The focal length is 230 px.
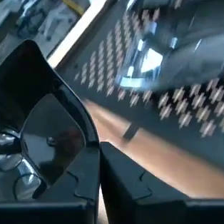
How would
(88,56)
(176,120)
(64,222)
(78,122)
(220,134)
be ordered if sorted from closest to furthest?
(64,222)
(78,122)
(220,134)
(176,120)
(88,56)

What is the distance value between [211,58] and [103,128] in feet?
0.922

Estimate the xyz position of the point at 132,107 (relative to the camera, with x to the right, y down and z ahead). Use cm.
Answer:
(1.6, -0.4, 19.6)

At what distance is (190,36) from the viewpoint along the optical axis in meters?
0.178

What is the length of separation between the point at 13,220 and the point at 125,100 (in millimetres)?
176

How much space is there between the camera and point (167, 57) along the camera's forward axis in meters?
0.179

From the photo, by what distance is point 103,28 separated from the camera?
608mm

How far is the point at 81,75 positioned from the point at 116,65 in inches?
1.82

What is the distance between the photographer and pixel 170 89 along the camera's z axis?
0.606 feet

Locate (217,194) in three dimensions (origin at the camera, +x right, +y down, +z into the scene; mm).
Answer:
(115, 91, 272)

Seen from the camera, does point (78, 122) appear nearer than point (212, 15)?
Yes

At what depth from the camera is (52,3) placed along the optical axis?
2810mm

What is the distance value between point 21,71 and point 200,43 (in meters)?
0.123

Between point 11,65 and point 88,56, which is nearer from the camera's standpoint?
point 11,65

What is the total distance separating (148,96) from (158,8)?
0.105 metres

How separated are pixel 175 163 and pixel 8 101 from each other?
0.812 feet

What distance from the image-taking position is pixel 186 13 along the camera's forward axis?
19.1 centimetres

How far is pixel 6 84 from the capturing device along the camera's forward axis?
125mm

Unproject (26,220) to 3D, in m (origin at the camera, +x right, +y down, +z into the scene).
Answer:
(-0.013, 0.016, 0.034)

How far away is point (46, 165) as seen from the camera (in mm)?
126

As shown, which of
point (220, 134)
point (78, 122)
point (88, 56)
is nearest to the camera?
point (78, 122)

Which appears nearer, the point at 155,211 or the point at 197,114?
the point at 155,211

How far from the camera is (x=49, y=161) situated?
4.95 inches
